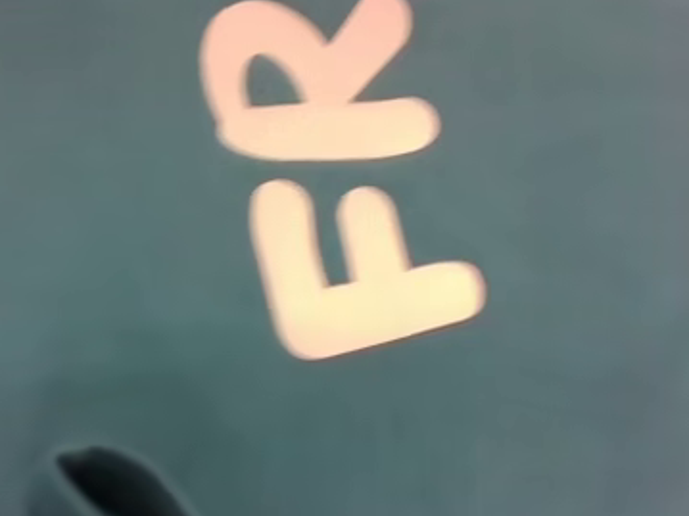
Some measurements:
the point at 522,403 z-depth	23.9 centimeters
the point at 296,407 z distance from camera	21.1 centimeters
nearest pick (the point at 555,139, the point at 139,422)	the point at 139,422
